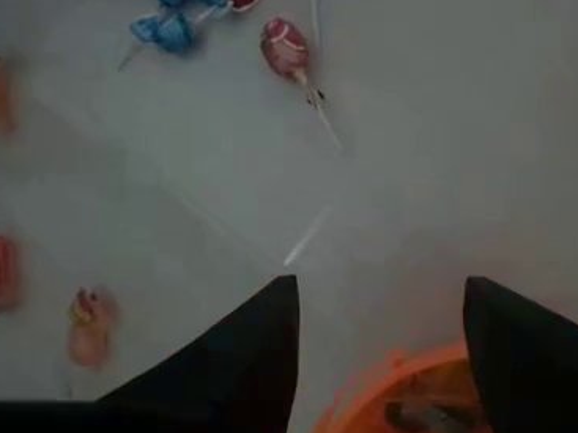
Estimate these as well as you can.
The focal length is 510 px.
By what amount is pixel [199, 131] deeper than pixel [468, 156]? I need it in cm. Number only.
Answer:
4.5
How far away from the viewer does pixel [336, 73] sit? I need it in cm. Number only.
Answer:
30.6
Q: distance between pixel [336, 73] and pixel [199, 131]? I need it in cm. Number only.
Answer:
9.3
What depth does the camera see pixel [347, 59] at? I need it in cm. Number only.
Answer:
30.5
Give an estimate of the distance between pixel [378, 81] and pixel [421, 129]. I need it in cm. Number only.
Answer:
3.9
